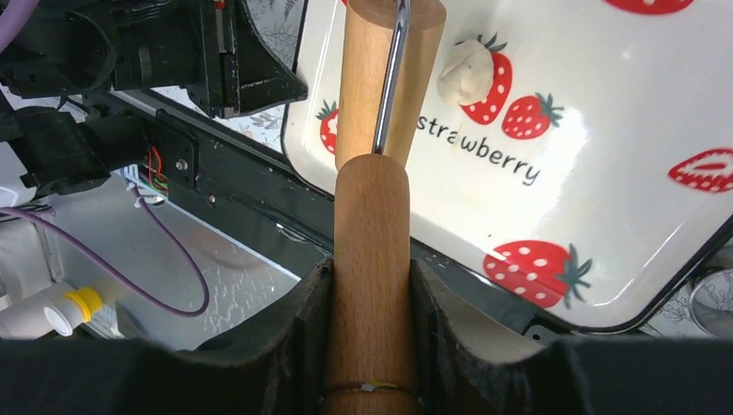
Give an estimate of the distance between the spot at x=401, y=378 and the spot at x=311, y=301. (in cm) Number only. 3.3
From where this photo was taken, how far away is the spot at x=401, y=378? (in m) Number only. 0.107
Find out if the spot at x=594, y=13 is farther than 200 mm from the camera Yes
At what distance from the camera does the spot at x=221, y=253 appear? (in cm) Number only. 54.5
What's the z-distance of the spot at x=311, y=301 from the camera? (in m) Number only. 0.099
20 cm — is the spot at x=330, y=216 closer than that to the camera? No
